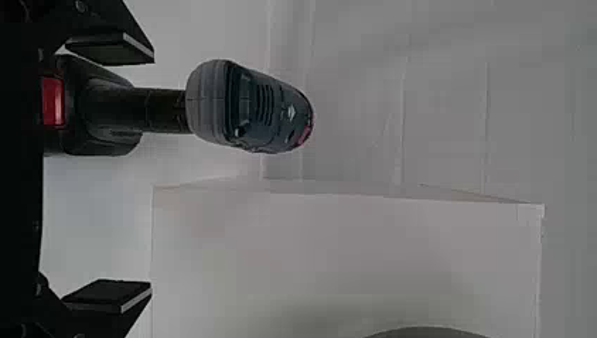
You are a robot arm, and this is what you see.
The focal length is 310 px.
the drill near [246, 106] camera range (cm): 15.0
the point at [456, 157] depth estimate (cm): 85.3
measured distance the point at [126, 211] to the drill near [246, 106] (cm): 21.1
the point at [71, 160] distance from lens (cm): 22.6
the point at [512, 323] depth (cm): 29.9
deeper object, the point at [327, 187] vs the point at [408, 34]: point at [408, 34]
